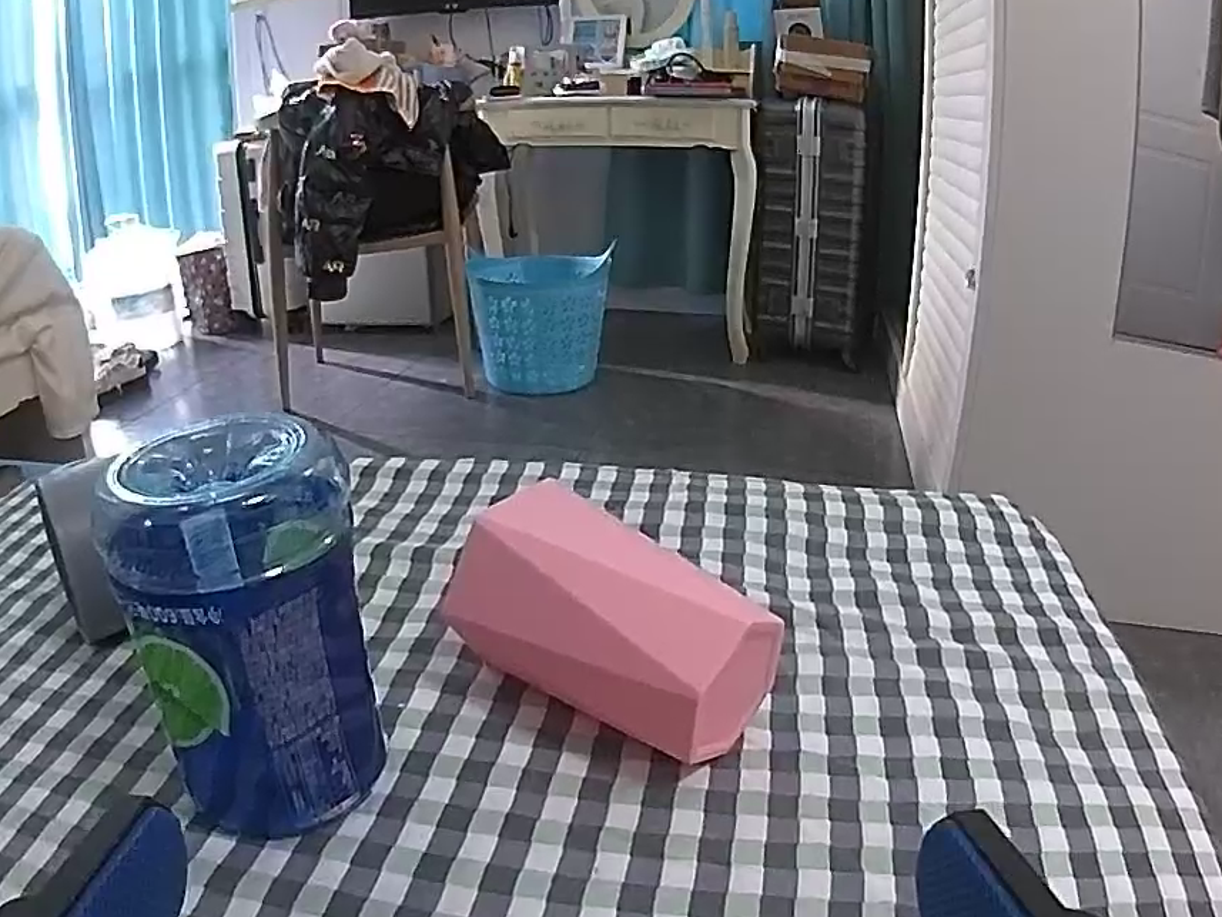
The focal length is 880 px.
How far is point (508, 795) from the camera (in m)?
0.260
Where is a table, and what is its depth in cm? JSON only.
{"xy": [1057, 596], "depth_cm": 34.2}
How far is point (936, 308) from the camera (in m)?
1.456
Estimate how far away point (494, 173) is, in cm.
227.1
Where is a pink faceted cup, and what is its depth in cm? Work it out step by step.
Pixel: (615, 639)
Edge pixels: (465, 540), (757, 712)
Size in pixels = sqrt((757 - 465)^2 + (712 - 540)^2) = 339 px
Actual size ≈ 10.7 cm
Distance = focal length * actual size / size in pixels = 880 * 10.7 / 339 = 27.8 cm
